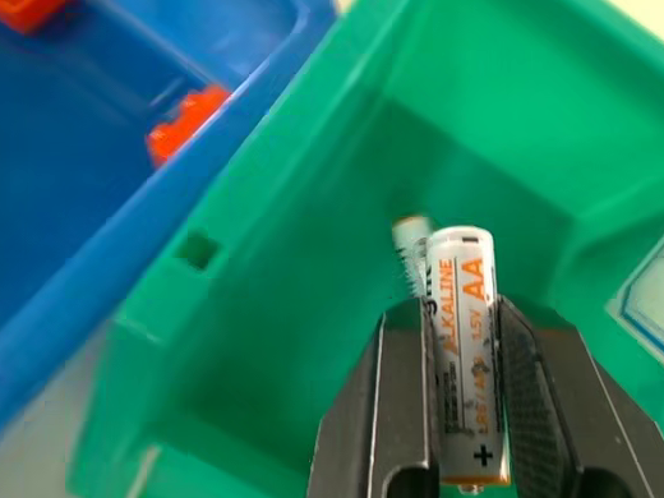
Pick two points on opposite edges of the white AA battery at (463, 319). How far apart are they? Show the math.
Physical span ≈ 5.0 cm
Opposite edges: (456, 226), (478, 489)
Span in pixels = sqrt((478 - 456)^2 + (489 - 226)^2) = 264 px
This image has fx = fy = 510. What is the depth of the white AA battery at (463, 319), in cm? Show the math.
Depth = focal length * physical span / span in pixels = 510 * 5.0 / 264 = 9.7 cm
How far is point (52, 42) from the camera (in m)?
0.166
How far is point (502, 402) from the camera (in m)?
0.089
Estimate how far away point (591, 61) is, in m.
0.150
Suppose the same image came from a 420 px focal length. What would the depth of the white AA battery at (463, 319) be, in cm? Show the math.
Depth = focal length * physical span / span in pixels = 420 * 5.0 / 264 = 8.0 cm
